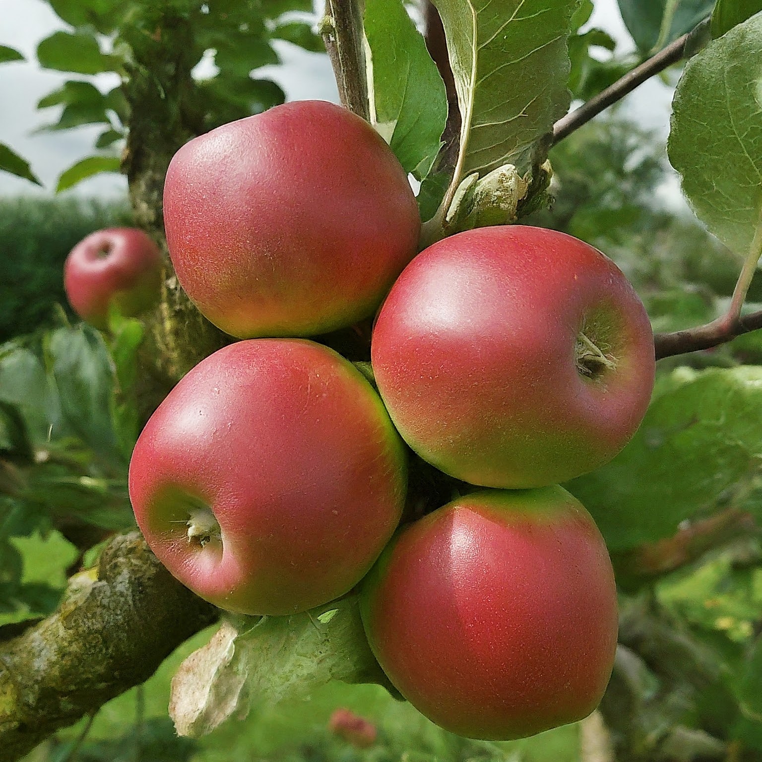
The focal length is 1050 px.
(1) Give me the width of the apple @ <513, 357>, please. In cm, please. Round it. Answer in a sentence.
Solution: A gripper closing on the apple @ <513, 357> needs an opening of about 7 cm.
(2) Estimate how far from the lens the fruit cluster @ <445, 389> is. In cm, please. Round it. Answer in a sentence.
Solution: The fruit cluster @ <445, 389> lies at roughly 26 cm from the camera.
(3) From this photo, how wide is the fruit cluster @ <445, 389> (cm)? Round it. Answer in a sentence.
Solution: The fruit cluster @ <445, 389> is approximately 14 cm in width.
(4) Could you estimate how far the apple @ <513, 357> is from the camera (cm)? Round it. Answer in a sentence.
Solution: The camera depth at the apple @ <513, 357> is 25 cm.
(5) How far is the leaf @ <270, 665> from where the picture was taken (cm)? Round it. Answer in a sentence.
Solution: The estimated depth of the leaf @ <270, 665> from the camera is 29 cm.
